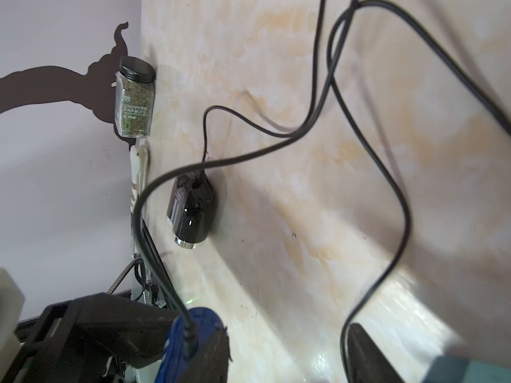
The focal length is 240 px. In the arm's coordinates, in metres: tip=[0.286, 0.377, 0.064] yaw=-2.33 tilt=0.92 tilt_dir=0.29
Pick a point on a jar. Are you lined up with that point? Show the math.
Jar: at (134, 96)
Spot straight below the gripper: (360, 301)
Offset right in the picture: about -0.350 m
Offset up in the picture: about 0.178 m
Picture right, in the arm's axes = (cos(yaw), sin(yaw)) = (cos(-2.33), sin(-2.33)) = (-0.688, -0.725)
Picture up, in the arm's axes = (-sin(yaw), cos(yaw)) = (0.725, -0.688)
Move = offset right * picture right + offset up * picture up = -0.350 * (-0.688, -0.725) + 0.178 * (0.725, -0.688) = (0.370, 0.131) m
Target = tip + move = (0.286, 0.377) + (0.370, 0.131) = (0.656, 0.508) m
Distance to move = sqrt(0.370^2 + 0.131^2) = 0.393 m
Lined up (within 0.02 m)? 0.393 >= 0.02, so no
